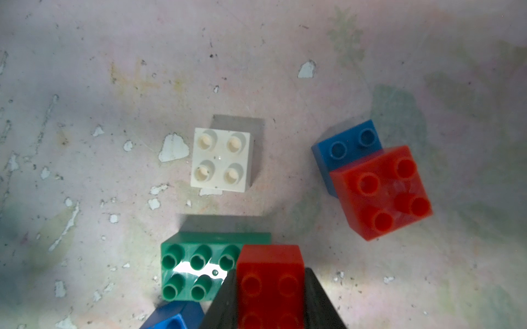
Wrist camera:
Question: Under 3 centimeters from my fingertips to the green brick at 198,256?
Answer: No.

